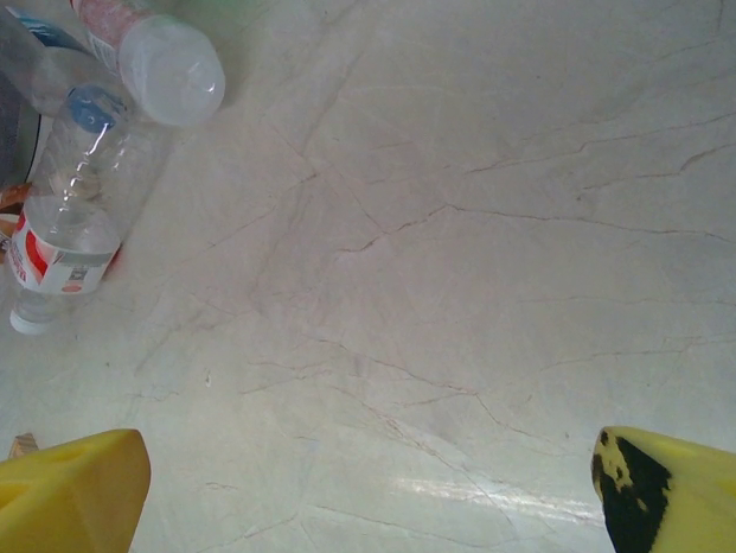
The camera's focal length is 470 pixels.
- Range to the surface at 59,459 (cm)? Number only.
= 7.6
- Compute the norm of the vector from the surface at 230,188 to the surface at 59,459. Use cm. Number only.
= 24.4
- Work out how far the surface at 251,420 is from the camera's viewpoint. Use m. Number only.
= 0.292
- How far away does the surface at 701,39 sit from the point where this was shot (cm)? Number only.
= 16.2
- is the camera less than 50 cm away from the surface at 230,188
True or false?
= True
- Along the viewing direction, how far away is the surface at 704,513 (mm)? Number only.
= 64
